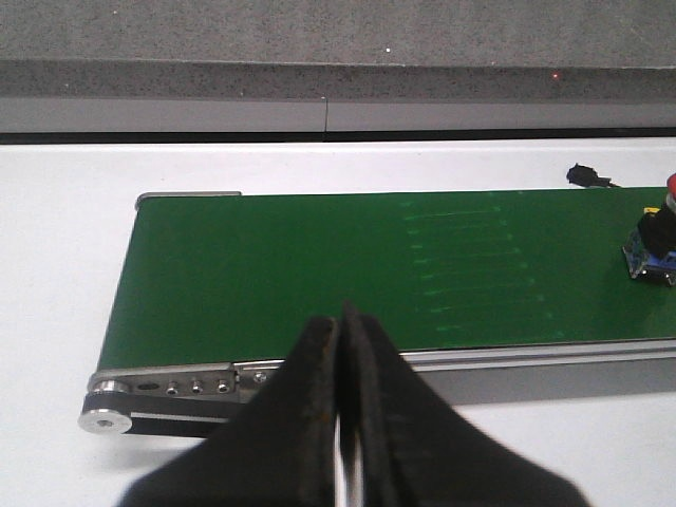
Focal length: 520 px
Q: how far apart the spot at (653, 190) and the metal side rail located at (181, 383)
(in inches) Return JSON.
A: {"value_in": 16.0}
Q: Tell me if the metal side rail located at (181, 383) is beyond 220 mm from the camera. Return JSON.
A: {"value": true}
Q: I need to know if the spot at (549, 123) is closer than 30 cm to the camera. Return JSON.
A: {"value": false}
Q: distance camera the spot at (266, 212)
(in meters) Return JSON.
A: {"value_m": 0.401}
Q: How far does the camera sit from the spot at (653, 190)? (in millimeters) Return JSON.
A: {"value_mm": 447}
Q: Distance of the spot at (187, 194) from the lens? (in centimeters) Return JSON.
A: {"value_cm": 40.7}
